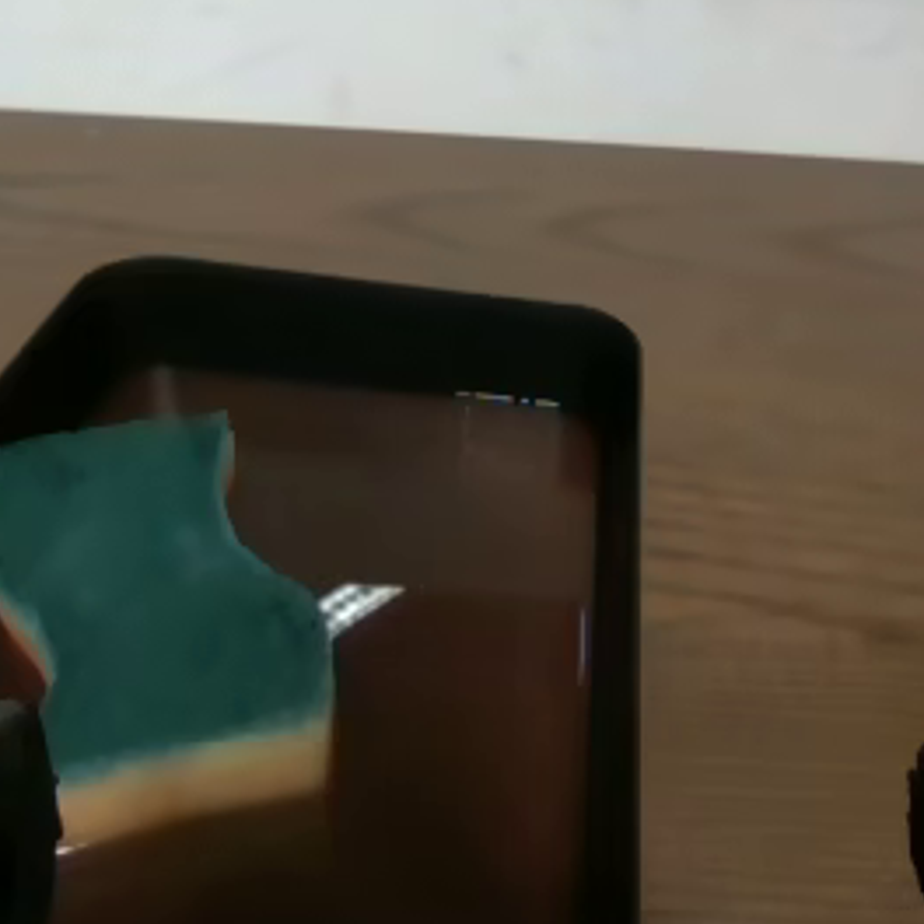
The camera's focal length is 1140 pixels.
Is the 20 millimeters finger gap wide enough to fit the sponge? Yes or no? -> No
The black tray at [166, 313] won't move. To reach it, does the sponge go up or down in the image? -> Up
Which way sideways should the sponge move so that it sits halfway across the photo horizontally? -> Right
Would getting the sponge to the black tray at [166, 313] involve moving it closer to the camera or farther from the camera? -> Farther
